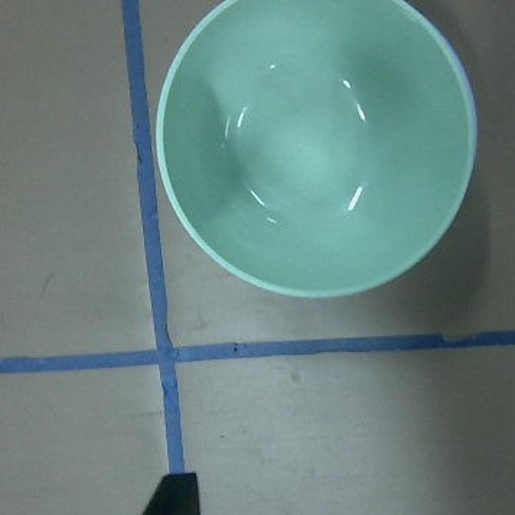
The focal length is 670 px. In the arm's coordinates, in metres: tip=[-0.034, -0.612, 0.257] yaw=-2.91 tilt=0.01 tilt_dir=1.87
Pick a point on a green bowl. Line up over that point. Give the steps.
Green bowl: pixel (316, 111)
Spot straight below the gripper: (370, 286)
Offset right in the image ≈ -0.030 m
Offset up in the image ≈ 0.107 m
Image right, in the arm's axes = (cos(yaw), sin(yaw)) = (cos(-2.91), sin(-2.91)) = (-0.973, -0.230)
Image up, in the arm's axes = (-sin(yaw), cos(yaw)) = (0.230, -0.973)
Move = offset right × image right + offset up × image up = -0.030 × (-0.973, -0.230) + 0.107 × (0.230, -0.973) = (0.054, -0.097) m
Goal = tip + move = (-0.034, -0.612) + (0.054, -0.097) = (0.020, -0.709) m
Distance to move = √(0.054² + (-0.097)²) = 0.111 m
Lined up before moving (within 0.02 m)? 0.111 ≥ 0.02, so no
